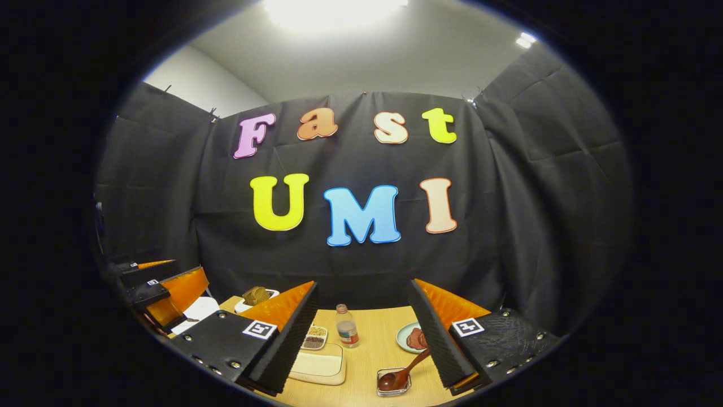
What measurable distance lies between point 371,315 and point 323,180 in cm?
74.8

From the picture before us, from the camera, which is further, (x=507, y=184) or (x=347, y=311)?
(x=507, y=184)

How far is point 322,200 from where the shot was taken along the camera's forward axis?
0.857 metres

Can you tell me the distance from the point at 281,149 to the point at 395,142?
622mm

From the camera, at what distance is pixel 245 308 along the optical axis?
42.7 centimetres

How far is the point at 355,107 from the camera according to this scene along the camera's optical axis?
96.0 cm

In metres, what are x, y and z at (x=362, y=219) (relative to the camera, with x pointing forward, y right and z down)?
(0.847, -0.002, 0.063)

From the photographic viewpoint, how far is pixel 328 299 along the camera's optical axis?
31.23 inches

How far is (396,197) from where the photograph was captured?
2.843 feet

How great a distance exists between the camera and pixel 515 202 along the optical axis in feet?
2.277

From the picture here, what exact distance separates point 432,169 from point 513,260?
69.3cm

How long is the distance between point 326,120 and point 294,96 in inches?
68.78

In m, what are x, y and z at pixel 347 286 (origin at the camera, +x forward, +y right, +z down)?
(0.802, -0.076, 0.436)

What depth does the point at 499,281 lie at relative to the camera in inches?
27.34

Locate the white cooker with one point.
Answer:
(196, 310)

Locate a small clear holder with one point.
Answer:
(404,390)

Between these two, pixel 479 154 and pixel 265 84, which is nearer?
pixel 479 154

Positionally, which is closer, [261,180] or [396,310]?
[396,310]

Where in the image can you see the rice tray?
(316, 363)

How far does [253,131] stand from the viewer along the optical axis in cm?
85.1
